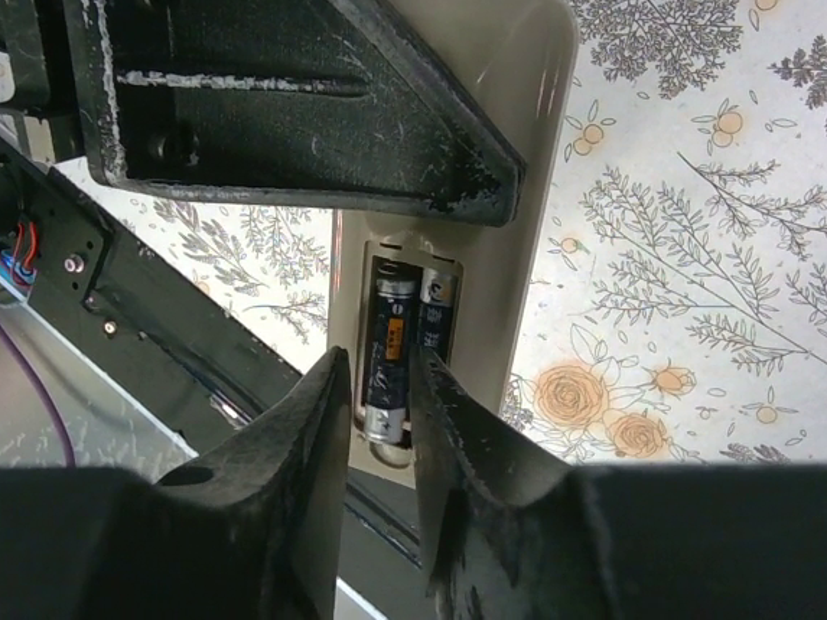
Query: What's the distance from my viewpoint to the battery at pixel x=387, y=388? Roughly is fine.
Result: 16 cm
